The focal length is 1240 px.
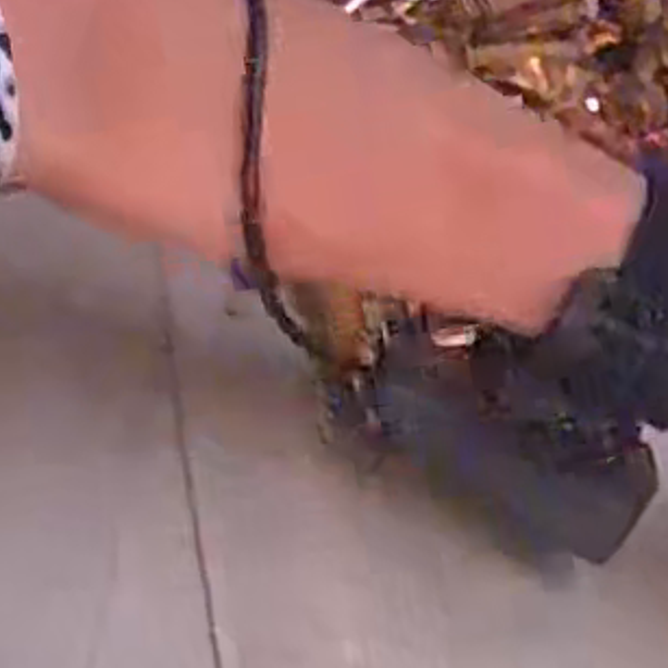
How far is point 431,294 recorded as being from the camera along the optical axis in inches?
11.35

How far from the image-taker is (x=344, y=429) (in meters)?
0.309

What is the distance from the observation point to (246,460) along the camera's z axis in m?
0.310

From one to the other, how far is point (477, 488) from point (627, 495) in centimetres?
3.5

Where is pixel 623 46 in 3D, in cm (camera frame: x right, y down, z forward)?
(9.3, -9.3, 41.1)

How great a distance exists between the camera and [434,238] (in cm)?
27.8

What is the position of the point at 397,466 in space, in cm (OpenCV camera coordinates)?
(1.5, 3.3, 31.1)

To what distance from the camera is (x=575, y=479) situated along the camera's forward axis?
0.307 meters

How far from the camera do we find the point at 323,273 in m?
0.281

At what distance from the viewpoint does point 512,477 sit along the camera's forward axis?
12.16 inches

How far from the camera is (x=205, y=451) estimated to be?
0.310m

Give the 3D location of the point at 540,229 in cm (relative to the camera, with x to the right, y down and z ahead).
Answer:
(4.5, -2.3, 27.7)

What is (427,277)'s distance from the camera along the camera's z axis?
285mm
